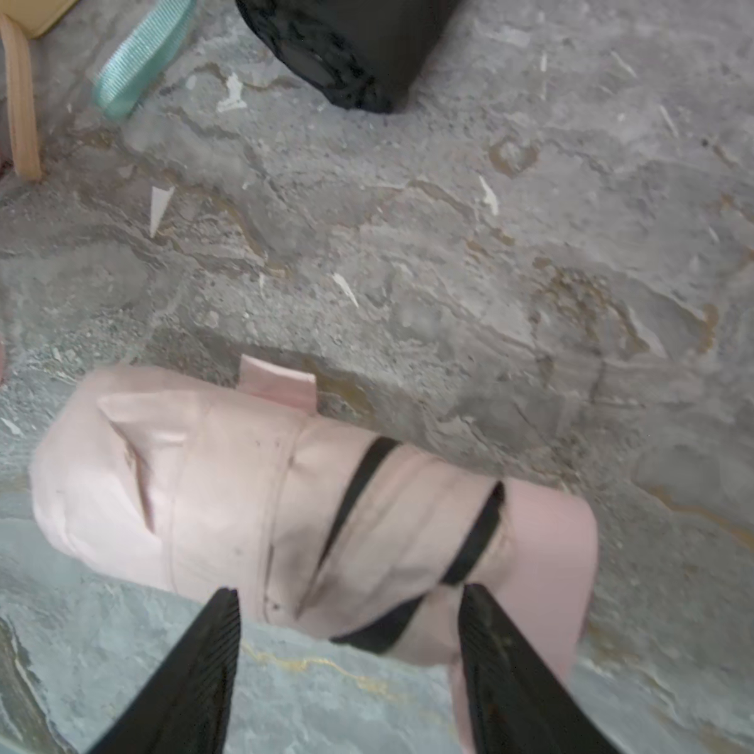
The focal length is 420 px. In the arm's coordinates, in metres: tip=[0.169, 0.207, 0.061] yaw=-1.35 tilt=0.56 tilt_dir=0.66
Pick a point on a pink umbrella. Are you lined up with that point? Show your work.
Pink umbrella: pixel (230, 496)
Going straight down, the gripper lands at: (369, 589)
Offset right in the image ~ -0.037 m
Offset up in the image ~ 0.021 m
Image right, in the arm's axes = (cos(yaw), sin(yaw)) = (cos(-1.35), sin(-1.35)) = (0.219, -0.976)
Image up, in the arm's axes = (-sin(yaw), cos(yaw)) = (0.976, 0.219)
Move = offset right * image right + offset up * image up = -0.037 * (0.219, -0.976) + 0.021 * (0.976, 0.219) = (0.012, 0.041) m
Target = tip + move = (0.169, 0.207) + (0.012, 0.041) = (0.181, 0.248) m
Distance to move = sqrt(0.012**2 + 0.041**2) = 0.043 m
Lined up (within 0.02 m)? 0.043 >= 0.02, so no
